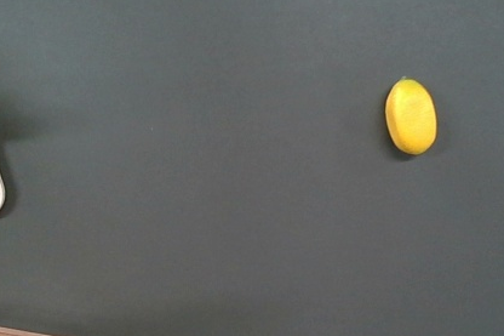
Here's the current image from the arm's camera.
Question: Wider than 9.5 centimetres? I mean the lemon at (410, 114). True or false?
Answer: False.

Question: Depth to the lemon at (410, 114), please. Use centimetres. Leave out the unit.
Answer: 51.2

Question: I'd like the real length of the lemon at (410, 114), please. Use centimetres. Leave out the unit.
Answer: 8.5

